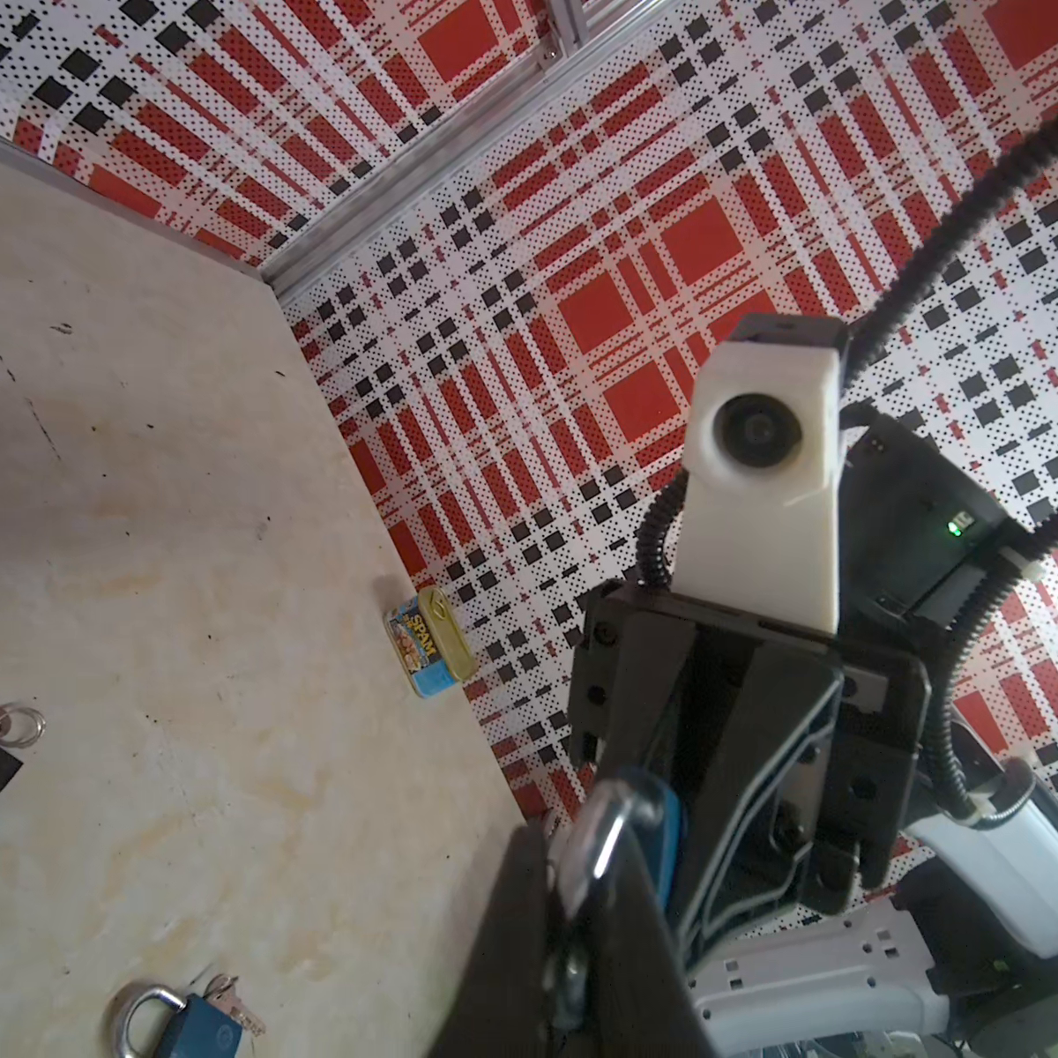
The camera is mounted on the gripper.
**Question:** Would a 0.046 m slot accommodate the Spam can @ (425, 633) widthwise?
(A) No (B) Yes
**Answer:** (A)

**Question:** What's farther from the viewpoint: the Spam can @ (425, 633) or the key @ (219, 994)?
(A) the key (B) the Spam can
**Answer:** (B)

